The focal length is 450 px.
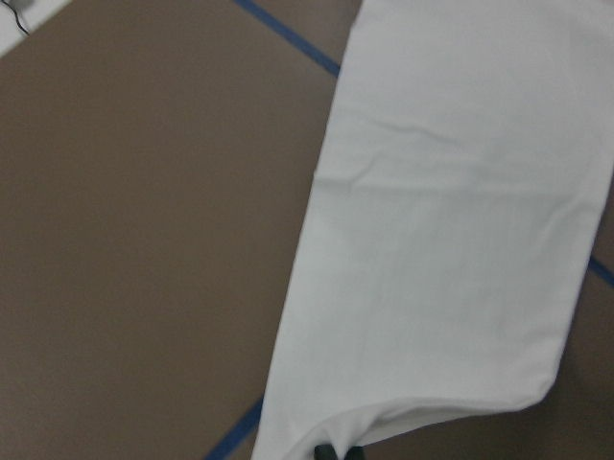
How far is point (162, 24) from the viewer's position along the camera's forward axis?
0.40 metres

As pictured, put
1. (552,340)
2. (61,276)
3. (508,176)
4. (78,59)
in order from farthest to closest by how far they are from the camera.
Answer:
(78,59), (61,276), (508,176), (552,340)

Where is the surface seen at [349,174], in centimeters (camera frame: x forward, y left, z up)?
(32.1, -3.0, 4.2)

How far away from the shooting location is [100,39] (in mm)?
409

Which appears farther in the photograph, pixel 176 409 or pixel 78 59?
pixel 78 59

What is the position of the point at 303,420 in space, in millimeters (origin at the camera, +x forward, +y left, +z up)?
(267, 2, -112)

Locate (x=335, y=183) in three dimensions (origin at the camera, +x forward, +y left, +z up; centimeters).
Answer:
(32.0, -2.0, 3.5)

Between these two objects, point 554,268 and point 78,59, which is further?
point 78,59

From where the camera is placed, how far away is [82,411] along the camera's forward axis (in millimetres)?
288

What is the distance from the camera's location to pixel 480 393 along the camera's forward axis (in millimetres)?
259

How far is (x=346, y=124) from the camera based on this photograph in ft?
1.11

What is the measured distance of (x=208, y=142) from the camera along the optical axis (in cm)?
35.0

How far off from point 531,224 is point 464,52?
147mm

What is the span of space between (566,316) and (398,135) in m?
0.16

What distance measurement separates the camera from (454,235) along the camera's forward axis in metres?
0.29

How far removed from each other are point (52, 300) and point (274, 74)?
0.24 m

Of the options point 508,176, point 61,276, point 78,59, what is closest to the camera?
point 508,176

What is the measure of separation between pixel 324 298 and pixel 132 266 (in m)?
0.14

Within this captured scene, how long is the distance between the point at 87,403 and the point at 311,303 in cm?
15.9

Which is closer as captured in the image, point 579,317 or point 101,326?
point 579,317

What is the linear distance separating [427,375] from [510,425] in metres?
0.05

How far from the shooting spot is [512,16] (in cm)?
34.8

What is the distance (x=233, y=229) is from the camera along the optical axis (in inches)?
12.56
